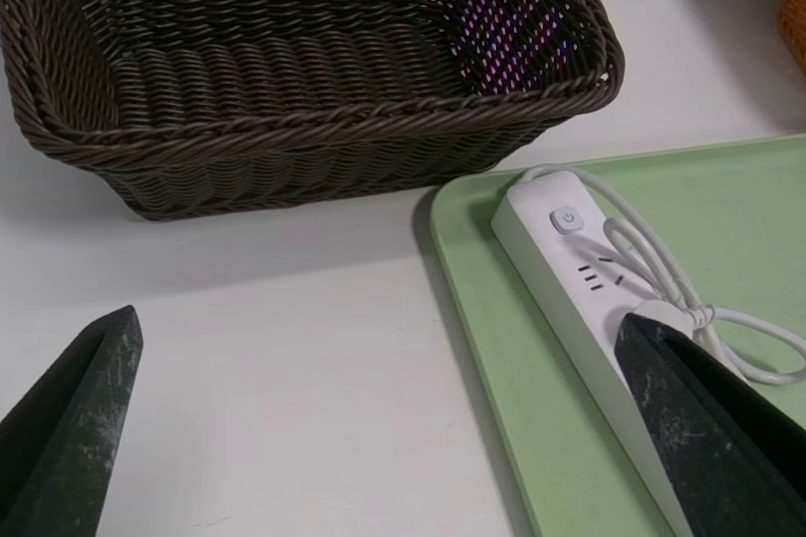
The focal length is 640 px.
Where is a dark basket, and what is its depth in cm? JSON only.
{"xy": [236, 98], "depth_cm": 40.7}
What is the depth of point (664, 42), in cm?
48.9
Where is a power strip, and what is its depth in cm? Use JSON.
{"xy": [587, 287], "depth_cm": 34.1}
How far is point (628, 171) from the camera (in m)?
0.416
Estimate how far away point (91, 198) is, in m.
0.381
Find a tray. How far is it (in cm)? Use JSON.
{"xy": [741, 202], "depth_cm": 41.6}
